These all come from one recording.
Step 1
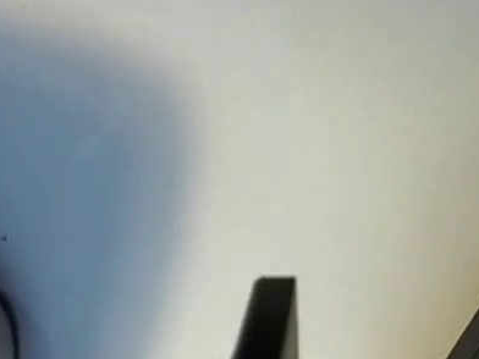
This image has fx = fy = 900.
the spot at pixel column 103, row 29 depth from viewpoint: 489 mm.
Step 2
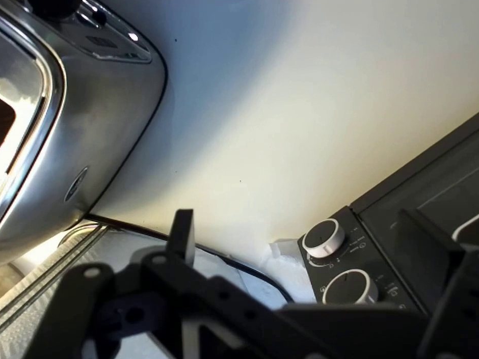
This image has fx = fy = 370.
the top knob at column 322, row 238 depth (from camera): 362 mm.
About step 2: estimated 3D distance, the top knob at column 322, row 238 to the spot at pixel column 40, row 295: 257 mm.
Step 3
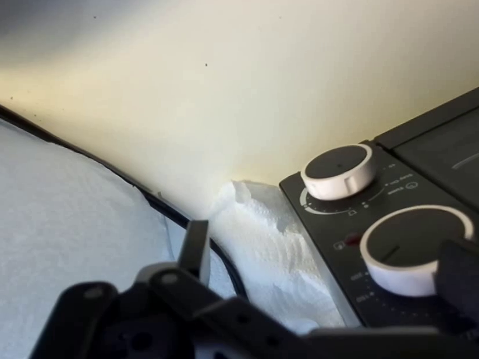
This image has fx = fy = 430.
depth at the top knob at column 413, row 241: 162 mm.
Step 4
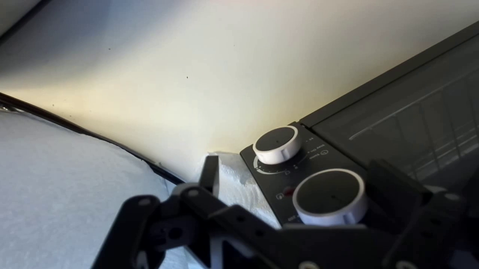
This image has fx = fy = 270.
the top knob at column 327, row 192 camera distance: 159 mm.
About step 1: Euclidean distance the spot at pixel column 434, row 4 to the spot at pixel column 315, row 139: 98 mm.
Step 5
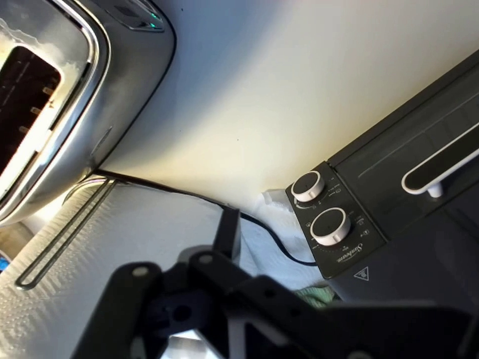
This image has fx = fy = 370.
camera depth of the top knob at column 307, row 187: 436 mm.
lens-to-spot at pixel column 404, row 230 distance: 325 mm.
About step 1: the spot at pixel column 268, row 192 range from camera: 507 mm.
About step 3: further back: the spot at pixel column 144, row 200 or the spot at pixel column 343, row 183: The spot at pixel column 144, row 200.
